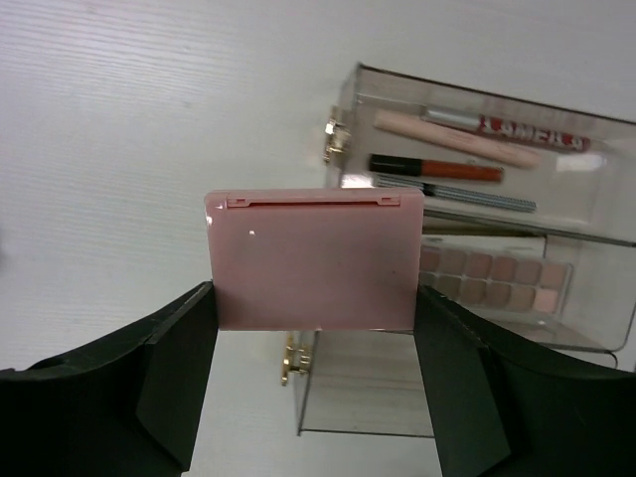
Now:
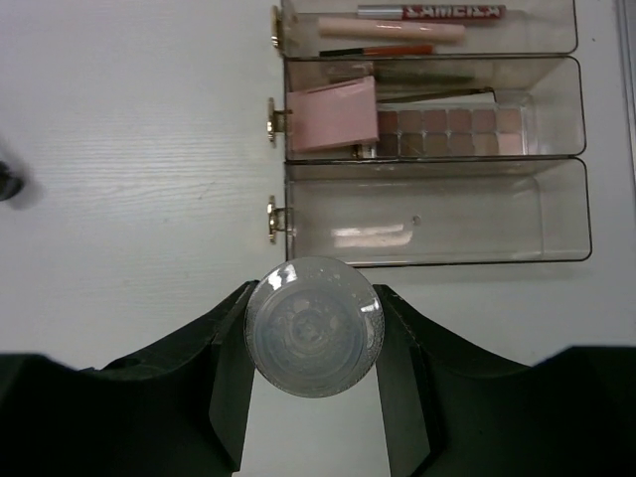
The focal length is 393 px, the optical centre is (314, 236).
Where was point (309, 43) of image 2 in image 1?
[359, 134]
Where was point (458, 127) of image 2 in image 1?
[500, 275]
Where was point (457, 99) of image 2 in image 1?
[507, 242]
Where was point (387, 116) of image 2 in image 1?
[429, 253]
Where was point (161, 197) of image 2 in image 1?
[154, 287]
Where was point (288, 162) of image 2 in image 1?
hidden
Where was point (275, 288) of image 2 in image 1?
moved
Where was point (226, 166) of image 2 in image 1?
hidden
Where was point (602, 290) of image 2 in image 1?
hidden
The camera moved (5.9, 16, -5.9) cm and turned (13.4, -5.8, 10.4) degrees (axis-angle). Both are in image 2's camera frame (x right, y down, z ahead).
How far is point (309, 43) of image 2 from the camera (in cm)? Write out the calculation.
In image 1: (359, 134)
Lens distortion: small
Corrected for the turn = (359, 134) rotated by (-13.4, 5.8, -10.4) degrees = (387, 217)
Shift in y = 217 - 43 = 174 px
Pixels from centre = 217 - 236 = -19 px
Depth = (focal length * move down - pixels from centre * move ahead) / shift = (393 * 16 - (-19) * (-5.9)) / 174 = (6288 - 112.1) / 174 = 6175.9 / 174 = 35.5 cm
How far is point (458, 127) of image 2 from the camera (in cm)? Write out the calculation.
In image 1: (500, 275)
Lens distortion: small
Corrected for the turn = (500, 275) rotated by (-13.4, 5.8, -10.4) degrees = (574, 334)
Shift in y = 334 - 127 = 207 px
Pixels from centre = 334 - 236 = 98 px
Depth = (focal length * move down - pixels from centre * move ahead) / shift = (393 * 16 - 98 * (-5.9)) / 207 = (6288 - (-578.2)) / 207 = 6866.2 / 207 = 33.2 cm
